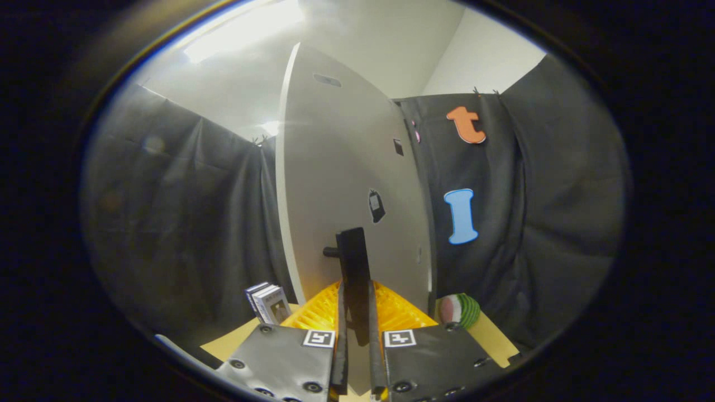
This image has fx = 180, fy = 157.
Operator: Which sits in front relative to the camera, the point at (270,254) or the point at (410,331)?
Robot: the point at (410,331)
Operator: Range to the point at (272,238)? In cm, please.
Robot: 88.4 centimeters
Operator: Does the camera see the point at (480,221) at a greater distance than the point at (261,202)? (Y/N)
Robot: N
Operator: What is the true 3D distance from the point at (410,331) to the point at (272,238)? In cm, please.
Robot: 96.9 centimeters
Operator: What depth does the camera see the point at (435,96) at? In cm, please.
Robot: 68.6 centimeters
